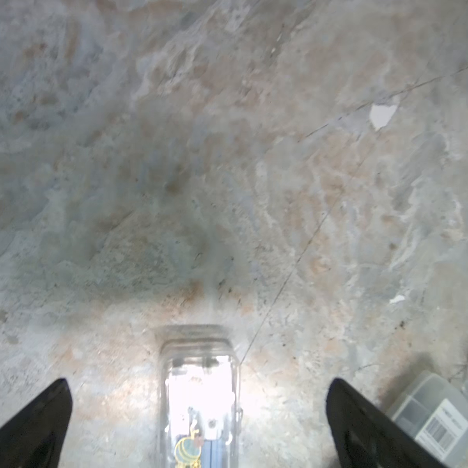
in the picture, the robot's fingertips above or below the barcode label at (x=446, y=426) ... Above
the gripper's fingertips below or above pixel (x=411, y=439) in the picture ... Above
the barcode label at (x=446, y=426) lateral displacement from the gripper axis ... Right 0.15 metres
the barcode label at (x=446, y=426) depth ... 0.16 metres
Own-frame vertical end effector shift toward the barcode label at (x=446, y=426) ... Down
